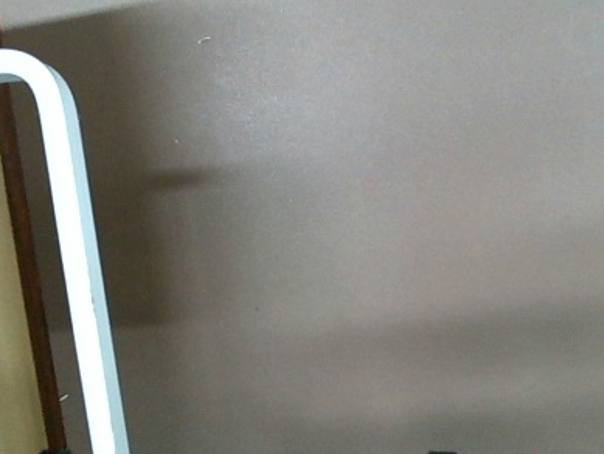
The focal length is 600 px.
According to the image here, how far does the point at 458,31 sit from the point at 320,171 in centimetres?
10.0

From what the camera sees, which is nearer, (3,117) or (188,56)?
(3,117)

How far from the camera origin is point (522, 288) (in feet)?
1.04

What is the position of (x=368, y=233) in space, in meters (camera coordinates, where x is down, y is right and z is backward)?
(0.004, 0.035, -0.321)

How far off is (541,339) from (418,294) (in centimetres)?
6.8

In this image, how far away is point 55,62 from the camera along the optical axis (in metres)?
0.33

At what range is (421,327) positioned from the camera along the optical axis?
0.32 meters

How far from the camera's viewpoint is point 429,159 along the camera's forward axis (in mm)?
316

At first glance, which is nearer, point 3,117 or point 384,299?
point 3,117

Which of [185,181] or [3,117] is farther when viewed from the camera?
[185,181]

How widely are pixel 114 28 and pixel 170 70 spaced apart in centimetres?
3.8

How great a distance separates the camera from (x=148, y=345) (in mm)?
334

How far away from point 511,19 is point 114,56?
0.684 ft

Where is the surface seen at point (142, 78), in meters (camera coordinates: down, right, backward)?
(-0.080, -0.086, -0.323)

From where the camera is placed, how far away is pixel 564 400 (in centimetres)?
31.9

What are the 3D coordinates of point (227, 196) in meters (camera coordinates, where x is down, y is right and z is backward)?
(-0.016, -0.040, -0.325)

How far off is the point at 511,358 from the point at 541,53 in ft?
0.52

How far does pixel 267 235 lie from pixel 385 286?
2.71 inches

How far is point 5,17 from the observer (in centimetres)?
32.6

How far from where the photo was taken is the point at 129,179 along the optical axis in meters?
0.33

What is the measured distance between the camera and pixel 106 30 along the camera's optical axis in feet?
1.06
